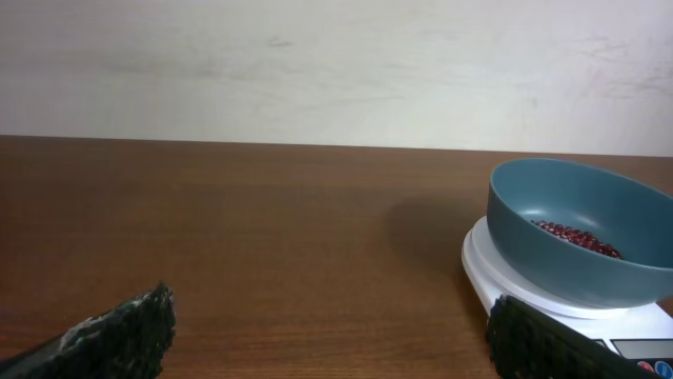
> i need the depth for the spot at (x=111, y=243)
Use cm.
36.5 cm.
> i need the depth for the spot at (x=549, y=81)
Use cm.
58.9 cm.
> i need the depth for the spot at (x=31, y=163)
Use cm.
50.4 cm.
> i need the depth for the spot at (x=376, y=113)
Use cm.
60.4 cm.
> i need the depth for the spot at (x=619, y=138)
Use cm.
65.0 cm.
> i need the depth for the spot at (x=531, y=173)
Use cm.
36.5 cm.
